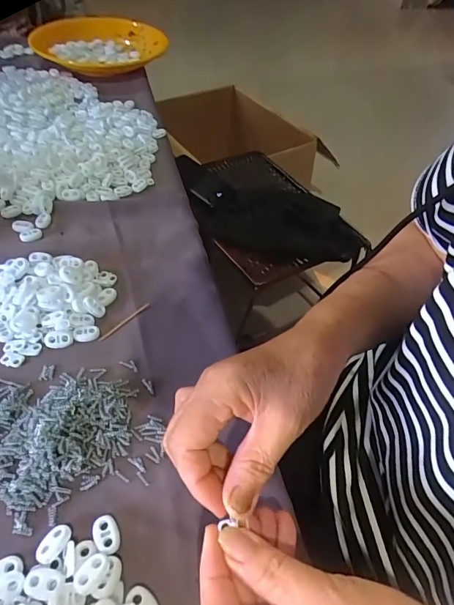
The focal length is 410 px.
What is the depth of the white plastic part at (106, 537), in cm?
25.9
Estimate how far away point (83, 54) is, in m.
0.739
